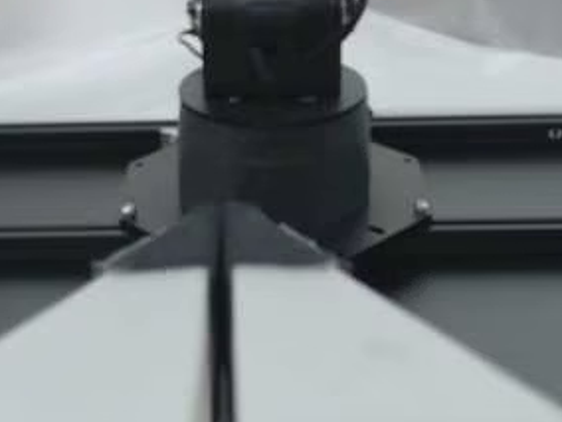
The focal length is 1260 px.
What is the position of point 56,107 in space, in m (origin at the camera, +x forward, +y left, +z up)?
(1.095, 0.196, 0.090)

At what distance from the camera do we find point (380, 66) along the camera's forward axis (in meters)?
1.195

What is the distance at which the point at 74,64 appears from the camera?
1.201m

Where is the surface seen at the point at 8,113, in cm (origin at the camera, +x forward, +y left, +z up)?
(108.5, 23.6, 8.4)

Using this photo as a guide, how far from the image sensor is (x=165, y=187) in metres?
0.817

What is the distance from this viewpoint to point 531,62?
1205 mm

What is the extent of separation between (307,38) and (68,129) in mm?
309

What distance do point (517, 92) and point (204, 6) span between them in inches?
18.71

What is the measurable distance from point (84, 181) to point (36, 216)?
6.6 cm

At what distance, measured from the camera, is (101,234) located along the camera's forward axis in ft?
2.651

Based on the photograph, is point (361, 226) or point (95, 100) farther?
point (95, 100)

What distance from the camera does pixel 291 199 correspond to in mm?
752

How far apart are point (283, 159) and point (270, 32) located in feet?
0.242

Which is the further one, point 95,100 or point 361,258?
point 95,100

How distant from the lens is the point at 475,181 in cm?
93.8

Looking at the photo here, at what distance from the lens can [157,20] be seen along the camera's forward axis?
4.120 feet

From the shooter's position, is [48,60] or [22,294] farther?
[48,60]

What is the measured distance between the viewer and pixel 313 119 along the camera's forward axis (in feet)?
2.435

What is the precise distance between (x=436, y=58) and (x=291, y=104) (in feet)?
1.584

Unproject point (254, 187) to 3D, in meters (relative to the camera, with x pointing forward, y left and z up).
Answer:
(0.747, 0.016, 0.014)

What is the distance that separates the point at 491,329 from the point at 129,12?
629mm
